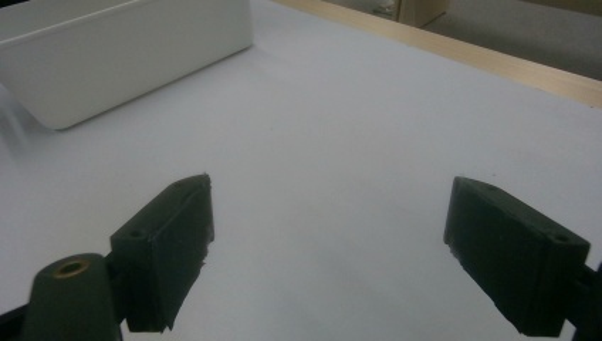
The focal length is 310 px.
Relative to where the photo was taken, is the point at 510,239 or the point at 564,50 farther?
the point at 564,50

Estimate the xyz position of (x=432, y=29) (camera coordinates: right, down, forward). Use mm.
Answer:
(814, -873, 1894)

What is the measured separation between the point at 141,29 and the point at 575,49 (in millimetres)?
2154

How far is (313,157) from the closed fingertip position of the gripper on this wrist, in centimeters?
16.1

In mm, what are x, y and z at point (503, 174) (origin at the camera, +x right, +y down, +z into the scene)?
(163, 3, 246)

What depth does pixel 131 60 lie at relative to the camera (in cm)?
32.1

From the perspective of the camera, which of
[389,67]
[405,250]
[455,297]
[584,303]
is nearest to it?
[584,303]

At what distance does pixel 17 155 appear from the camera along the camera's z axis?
0.298m

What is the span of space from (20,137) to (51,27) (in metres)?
0.128

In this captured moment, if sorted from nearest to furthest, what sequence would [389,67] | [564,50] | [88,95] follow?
[88,95] < [389,67] < [564,50]

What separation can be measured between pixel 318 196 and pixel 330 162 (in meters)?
0.038

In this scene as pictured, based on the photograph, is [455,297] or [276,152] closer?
[455,297]

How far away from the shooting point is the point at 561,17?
1.880 m

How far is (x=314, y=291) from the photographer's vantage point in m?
0.194

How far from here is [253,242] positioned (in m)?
0.220

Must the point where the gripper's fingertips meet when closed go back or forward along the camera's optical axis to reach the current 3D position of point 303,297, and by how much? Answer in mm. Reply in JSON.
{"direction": "forward", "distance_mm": 79}

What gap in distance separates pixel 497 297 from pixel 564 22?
2513 millimetres

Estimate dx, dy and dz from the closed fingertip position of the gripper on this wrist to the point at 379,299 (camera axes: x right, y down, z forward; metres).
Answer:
(0.040, 0.072, 0.076)

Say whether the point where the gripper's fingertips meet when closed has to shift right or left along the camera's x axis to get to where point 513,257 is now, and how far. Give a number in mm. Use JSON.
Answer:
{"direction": "right", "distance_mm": 40}

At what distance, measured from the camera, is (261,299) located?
19.3 cm

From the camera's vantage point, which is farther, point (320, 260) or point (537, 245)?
point (320, 260)

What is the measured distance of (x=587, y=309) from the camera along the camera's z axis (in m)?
0.061

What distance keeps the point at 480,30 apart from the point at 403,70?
1.916m

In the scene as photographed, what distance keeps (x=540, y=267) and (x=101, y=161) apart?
325 millimetres

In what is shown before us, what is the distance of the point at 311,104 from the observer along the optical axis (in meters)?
0.325

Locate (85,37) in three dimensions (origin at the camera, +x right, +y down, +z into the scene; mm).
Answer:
(-199, -123, 284)

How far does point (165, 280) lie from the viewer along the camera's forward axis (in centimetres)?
6.9
